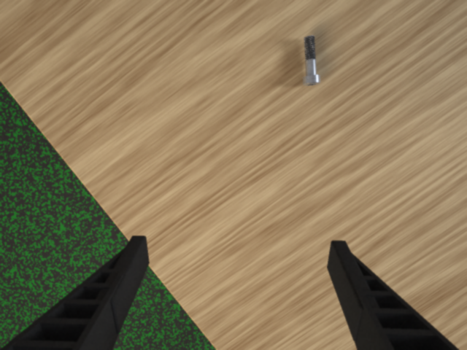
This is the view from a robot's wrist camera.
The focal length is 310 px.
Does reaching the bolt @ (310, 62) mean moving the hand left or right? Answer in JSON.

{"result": "right"}

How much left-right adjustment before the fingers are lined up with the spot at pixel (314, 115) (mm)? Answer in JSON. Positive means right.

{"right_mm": 55}

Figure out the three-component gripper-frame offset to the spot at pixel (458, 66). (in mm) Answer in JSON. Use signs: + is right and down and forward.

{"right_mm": 161, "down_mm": -71, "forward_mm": 132}

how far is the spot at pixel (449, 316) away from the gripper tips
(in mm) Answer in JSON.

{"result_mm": 225}

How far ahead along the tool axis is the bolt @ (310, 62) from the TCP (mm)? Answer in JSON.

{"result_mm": 117}

